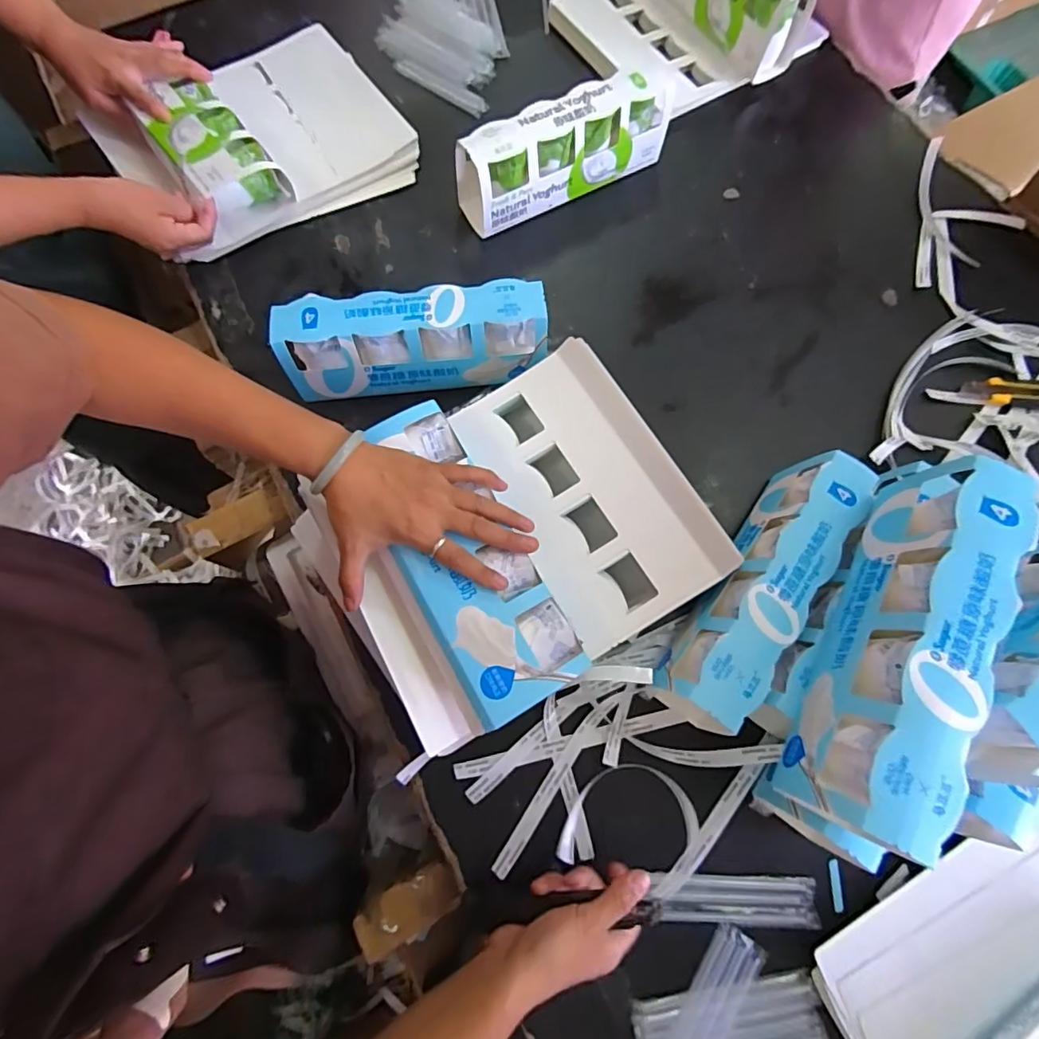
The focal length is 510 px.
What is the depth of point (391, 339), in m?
0.519
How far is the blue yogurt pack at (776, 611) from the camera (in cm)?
48.6
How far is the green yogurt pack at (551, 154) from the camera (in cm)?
63.8
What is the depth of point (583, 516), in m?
0.427
